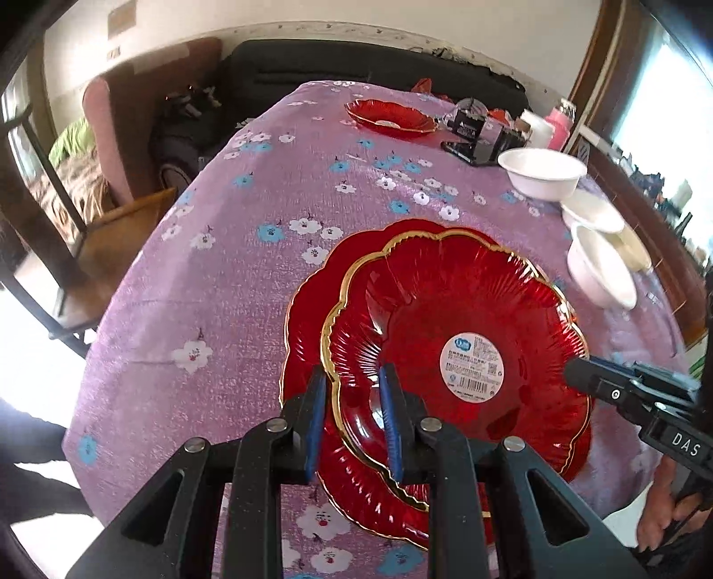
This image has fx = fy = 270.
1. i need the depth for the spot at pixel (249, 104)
about 1162 millimetres
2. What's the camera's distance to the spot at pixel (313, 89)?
about 492 millimetres
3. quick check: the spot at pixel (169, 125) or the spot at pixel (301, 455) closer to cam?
the spot at pixel (301, 455)
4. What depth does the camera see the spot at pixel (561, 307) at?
about 151 millimetres
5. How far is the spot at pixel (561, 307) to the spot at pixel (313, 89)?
about 646 millimetres
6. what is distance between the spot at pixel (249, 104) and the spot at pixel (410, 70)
about 905 millimetres
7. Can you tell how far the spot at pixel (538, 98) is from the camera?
about 1178 millimetres
